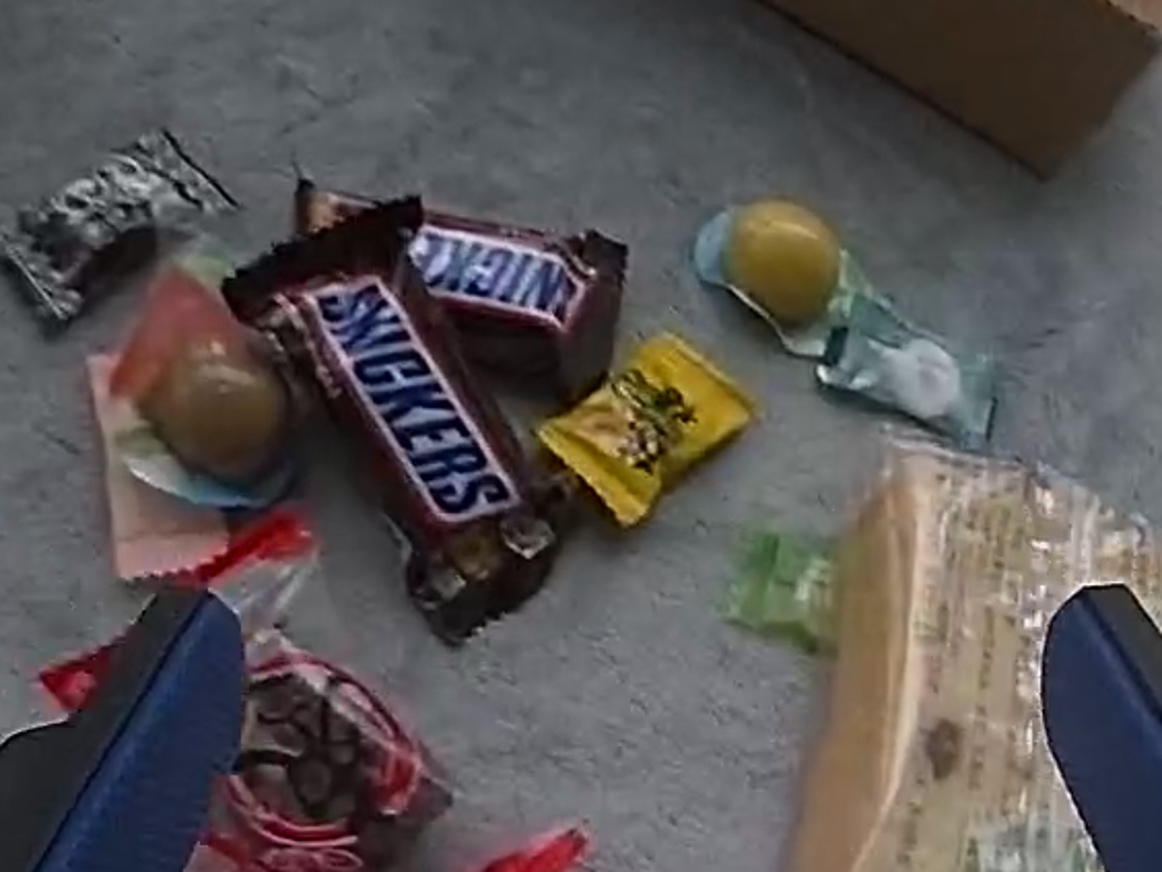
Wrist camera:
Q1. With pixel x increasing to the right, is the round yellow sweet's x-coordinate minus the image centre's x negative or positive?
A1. positive

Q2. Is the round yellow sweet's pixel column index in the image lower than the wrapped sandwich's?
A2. yes

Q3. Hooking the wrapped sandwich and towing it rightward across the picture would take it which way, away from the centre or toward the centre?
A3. away from the centre

